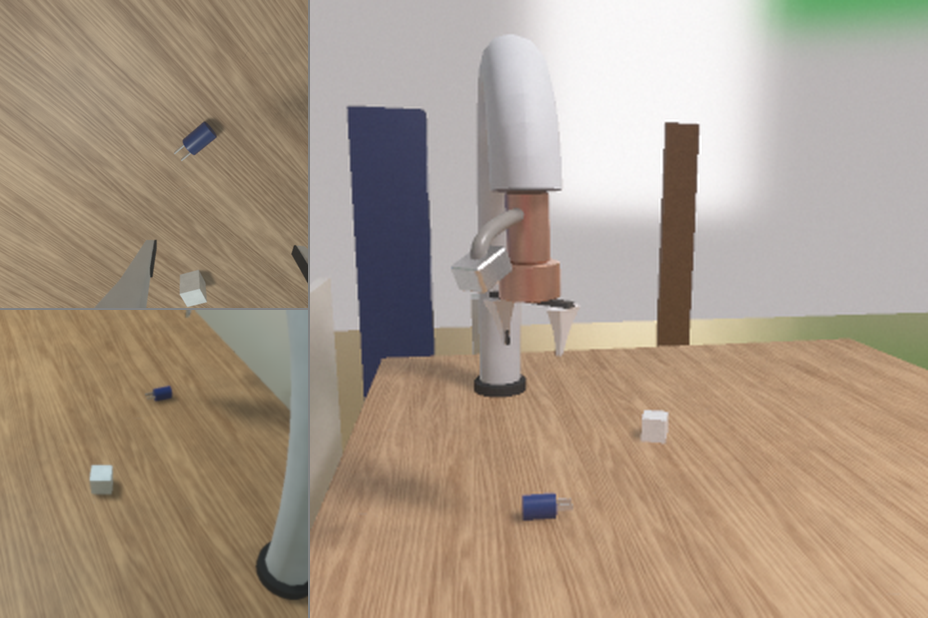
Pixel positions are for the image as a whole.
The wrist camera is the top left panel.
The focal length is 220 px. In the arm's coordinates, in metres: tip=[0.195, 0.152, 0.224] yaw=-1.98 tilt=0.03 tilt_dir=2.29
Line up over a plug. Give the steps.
Plug: pixel (198, 139)
Spot straight below the gripper: (202, 135)
Gap right in the image: about -0.005 m
Gap up in the image: about -0.006 m
Image right, in the arm's axes = (cos(yaw), sin(yaw)) = (cos(-1.98), sin(-1.98)) = (-0.398, -0.917)
Image up, in the arm's axes = (-sin(yaw), cos(yaw)) = (0.917, -0.398)
Move = gap right * image right + gap up * image up = -0.005 * (-0.398, -0.917) + (-0.006) * (0.917, -0.398) = (-0.004, 0.007) m
New position = tip + move = (0.195, 0.152) + (-0.004, 0.007) = (0.191, 0.159) m
Length of the move = sqrt((-0.004)^2 + 0.007^2) = 0.008 m
Lined up already (within 0.02 m)? 0.008 < 0.02, so yes
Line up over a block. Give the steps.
Block: pixel (193, 288)
Spot straight below the gripper: (202, 135)
Gap right in the image: about 0.005 m, ignoring height (the point only appears left of the landing spot because of the viewpoint)
Gap up in the image: about -0.254 m
Image right, in the arm's axes = (cos(yaw), sin(yaw)) = (cos(-1.98), sin(-1.98)) = (-0.398, -0.917)
Image up, in the arm's axes = (-sin(yaw), cos(yaw)) = (0.917, -0.398)
Move = gap right * image right + gap up * image up = 0.005 * (-0.398, -0.917) + (-0.254) * (0.917, -0.398) = (-0.235, 0.097) m
New position = tip + move = (0.195, 0.152) + (-0.235, 0.097) = (-0.040, 0.249) m
Length of the move = sqrt((-0.235)^2 + 0.097^2) = 0.254 m
Lined up already (within 0.02 m)? 0.254 >= 0.02, so no
